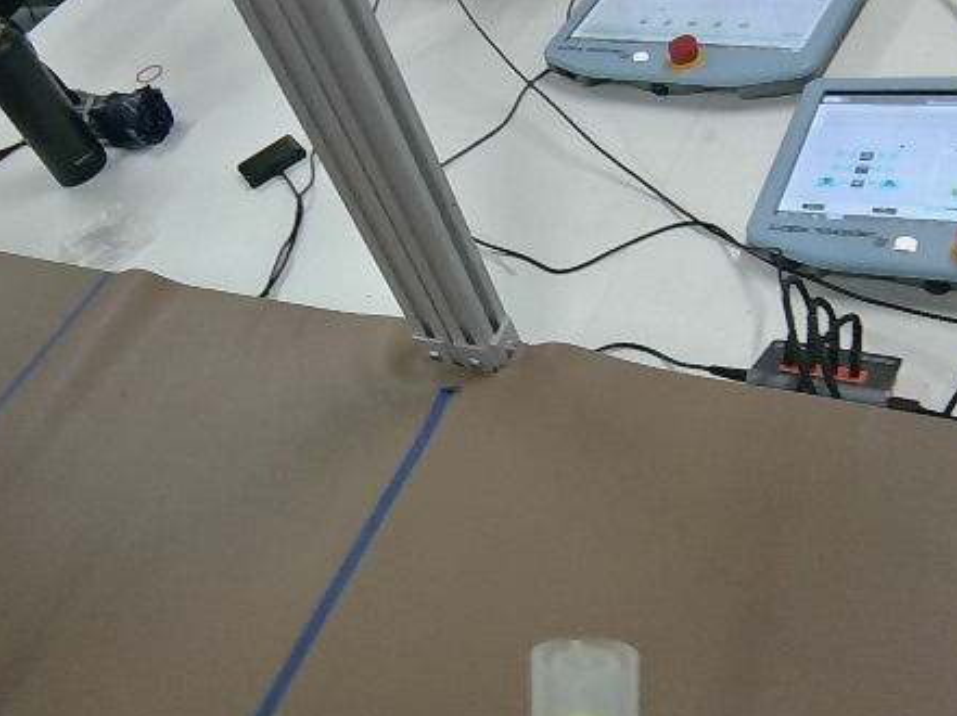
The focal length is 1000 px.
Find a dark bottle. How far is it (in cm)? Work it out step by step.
Pixel: (1, 59)
Endpoints: (3, 108), (47, 69)
Apparent span = √((47 - 3)² + (108 - 69)²) = 59 px
Physical span ≈ 6.8 cm
Distance from the camera = focal length · physical span / apparent span = 1000 · 6.8 / 59 = 115.3 cm
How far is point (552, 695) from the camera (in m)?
0.158
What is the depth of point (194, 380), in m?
0.774
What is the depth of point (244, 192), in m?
1.123
